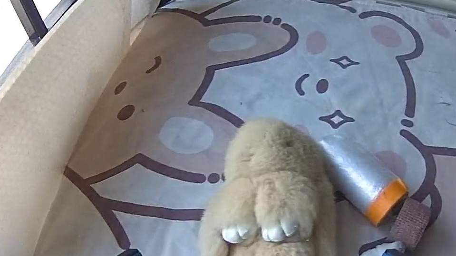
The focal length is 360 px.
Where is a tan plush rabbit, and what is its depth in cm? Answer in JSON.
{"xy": [270, 208], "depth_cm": 25.0}
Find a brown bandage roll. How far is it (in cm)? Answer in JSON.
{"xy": [410, 222], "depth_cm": 27.1}
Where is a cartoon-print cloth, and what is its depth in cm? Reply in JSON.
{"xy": [358, 71], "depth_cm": 42.7}
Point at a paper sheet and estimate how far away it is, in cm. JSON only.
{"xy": [39, 118], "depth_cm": 28.9}
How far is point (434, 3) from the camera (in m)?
0.491
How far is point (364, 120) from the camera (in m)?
0.381
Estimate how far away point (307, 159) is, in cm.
28.1
